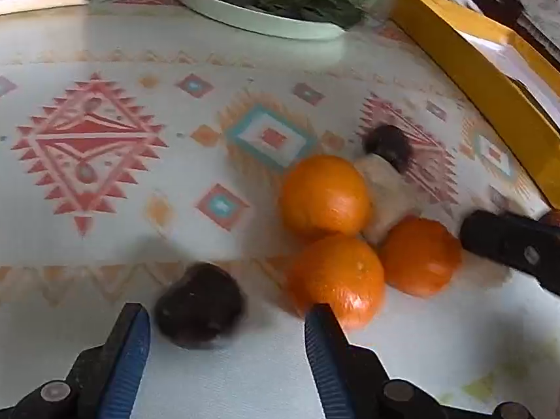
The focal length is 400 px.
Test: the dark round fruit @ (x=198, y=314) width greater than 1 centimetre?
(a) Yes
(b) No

a

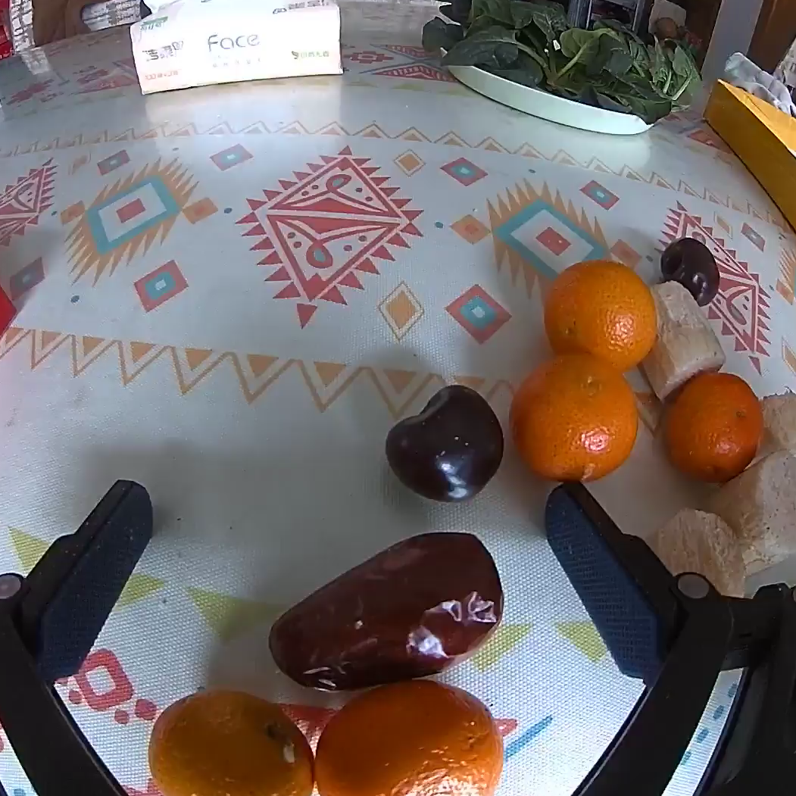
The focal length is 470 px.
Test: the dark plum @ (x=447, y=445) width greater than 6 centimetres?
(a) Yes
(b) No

b

